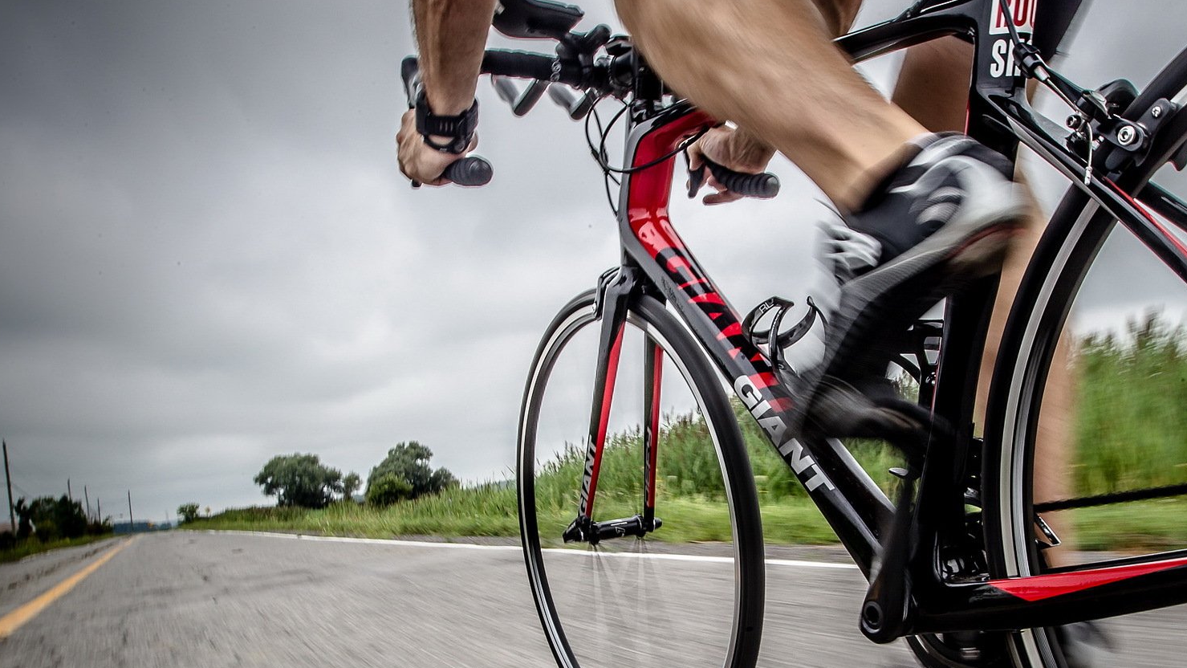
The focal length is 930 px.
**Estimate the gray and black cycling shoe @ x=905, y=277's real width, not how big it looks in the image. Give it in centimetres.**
10.8 cm

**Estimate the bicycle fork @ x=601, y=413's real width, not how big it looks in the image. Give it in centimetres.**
9.9 cm

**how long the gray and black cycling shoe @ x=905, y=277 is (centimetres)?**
27.2 cm

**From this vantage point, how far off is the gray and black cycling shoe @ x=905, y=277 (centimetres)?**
75.1 cm

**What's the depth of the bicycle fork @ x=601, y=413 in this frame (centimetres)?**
143.6 cm

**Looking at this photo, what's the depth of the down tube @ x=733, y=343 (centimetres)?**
104.6 cm

